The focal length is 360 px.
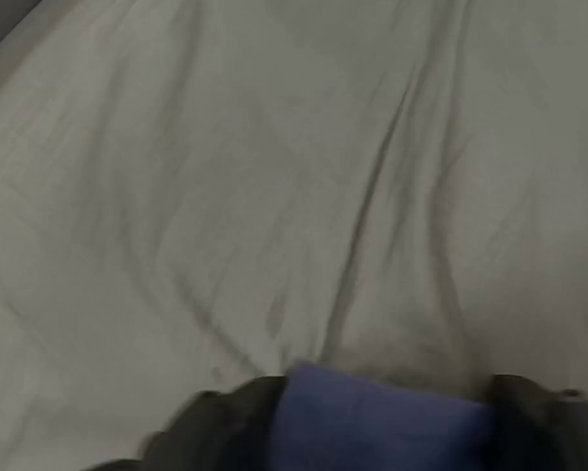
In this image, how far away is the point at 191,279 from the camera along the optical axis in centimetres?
12.6

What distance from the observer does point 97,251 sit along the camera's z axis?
0.468ft

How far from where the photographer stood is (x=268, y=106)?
0.155 metres

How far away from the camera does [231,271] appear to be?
0.124 m

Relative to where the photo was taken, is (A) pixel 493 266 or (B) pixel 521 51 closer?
(A) pixel 493 266

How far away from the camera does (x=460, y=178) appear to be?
12.0 centimetres

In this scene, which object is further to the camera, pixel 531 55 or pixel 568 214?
pixel 531 55

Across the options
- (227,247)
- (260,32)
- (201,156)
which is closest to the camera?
(227,247)

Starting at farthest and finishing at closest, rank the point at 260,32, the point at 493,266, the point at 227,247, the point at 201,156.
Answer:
1. the point at 260,32
2. the point at 201,156
3. the point at 227,247
4. the point at 493,266

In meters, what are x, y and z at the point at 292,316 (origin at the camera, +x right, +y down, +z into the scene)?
(-0.001, 0.025, 0.113)

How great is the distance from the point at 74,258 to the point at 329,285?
0.369 feet

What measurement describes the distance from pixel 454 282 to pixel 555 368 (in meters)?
0.043

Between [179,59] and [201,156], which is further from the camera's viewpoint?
[179,59]

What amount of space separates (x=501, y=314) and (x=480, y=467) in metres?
0.051

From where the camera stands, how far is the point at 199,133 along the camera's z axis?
0.157m

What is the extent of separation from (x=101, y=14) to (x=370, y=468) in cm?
37.2

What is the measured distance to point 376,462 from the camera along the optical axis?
9.6 cm

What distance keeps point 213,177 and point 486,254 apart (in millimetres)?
105

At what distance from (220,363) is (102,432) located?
0.055m

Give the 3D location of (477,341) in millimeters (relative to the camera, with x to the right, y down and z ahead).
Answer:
(53, 32, 96)

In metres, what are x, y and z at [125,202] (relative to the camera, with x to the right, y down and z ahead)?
(-0.074, -0.014, 0.150)

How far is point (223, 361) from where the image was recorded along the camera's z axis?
0.366 feet

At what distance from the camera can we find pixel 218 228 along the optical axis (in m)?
0.132
